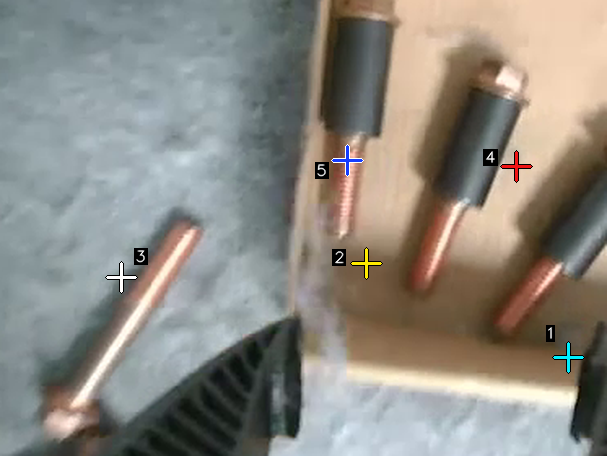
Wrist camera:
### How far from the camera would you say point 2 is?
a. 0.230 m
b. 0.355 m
a

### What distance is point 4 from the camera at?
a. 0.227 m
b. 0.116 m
a

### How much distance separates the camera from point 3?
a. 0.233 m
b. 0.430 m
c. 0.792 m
a

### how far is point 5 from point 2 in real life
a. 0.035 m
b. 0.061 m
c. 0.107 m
a

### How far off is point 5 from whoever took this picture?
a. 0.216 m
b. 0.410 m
a

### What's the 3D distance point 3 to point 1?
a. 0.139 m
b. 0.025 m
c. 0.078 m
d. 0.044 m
a

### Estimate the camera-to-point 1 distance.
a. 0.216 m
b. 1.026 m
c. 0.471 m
a

